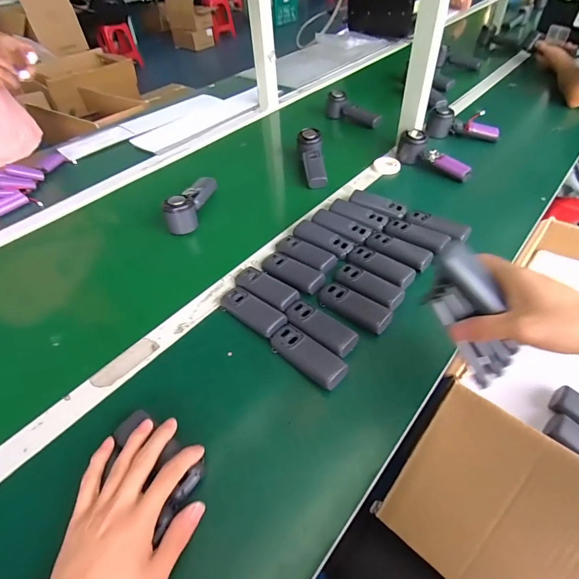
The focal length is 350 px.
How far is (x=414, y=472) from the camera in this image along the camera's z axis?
0.437 m

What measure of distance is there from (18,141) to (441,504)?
117.2 centimetres

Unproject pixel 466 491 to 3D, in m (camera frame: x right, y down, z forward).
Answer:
(0.206, 0.235, 0.407)

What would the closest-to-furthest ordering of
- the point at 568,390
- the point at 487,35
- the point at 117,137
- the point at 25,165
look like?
the point at 568,390
the point at 25,165
the point at 117,137
the point at 487,35

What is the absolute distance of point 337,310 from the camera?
0.492 metres

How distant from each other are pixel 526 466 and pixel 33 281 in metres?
1.199

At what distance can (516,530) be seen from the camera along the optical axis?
380mm

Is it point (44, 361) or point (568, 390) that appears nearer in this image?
point (568, 390)

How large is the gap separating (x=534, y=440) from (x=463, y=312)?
175 mm

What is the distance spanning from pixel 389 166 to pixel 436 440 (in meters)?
0.547

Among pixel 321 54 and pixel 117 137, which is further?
pixel 321 54

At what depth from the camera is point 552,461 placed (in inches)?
14.57

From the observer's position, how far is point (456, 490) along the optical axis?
0.412 meters

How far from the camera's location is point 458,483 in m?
0.412

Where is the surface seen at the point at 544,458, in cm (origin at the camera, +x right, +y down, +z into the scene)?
(27.3, 18.0, 37.4)

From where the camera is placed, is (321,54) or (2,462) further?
(321,54)

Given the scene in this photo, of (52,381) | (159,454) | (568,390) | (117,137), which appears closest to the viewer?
(159,454)

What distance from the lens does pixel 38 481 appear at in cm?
60.1

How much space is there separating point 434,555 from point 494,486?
0.111 metres

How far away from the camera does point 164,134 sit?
3.036ft

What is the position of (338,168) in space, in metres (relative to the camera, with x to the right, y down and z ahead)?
(0.147, -0.365, 1.053)

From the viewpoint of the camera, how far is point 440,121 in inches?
32.01

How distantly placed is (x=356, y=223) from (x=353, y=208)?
0.044m
